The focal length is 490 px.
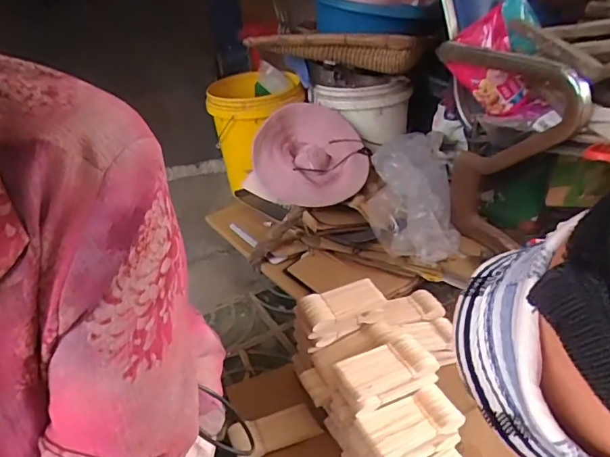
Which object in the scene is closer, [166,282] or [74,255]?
[74,255]

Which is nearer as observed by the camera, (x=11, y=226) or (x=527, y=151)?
(x=11, y=226)

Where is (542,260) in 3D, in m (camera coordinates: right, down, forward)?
(0.065, 0.009, 0.135)

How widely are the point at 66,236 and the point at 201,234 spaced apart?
3.568ft

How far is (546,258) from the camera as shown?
0.14 meters

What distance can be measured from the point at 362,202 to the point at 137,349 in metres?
0.98

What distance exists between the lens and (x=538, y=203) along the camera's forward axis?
1432 mm

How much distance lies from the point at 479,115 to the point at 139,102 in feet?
3.61

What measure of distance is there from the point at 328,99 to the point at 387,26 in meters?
0.25

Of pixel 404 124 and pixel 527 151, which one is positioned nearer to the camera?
pixel 527 151

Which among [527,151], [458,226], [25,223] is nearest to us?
[25,223]

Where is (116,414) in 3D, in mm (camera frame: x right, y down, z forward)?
(-127, 125, 333)

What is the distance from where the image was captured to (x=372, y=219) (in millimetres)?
1266

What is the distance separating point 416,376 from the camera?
80.1 cm

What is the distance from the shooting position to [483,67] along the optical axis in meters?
1.06

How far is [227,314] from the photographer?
1207 mm

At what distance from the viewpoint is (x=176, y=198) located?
1637mm

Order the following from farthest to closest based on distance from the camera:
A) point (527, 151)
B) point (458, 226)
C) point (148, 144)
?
point (458, 226) > point (527, 151) > point (148, 144)

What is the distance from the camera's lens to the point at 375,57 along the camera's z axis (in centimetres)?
114.8

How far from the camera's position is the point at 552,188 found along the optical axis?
4.369 ft

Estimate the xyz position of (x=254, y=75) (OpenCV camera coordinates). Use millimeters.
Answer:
(-159, -484, 1562)

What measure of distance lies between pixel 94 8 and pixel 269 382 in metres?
1.17

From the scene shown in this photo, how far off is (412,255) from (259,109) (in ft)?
1.88
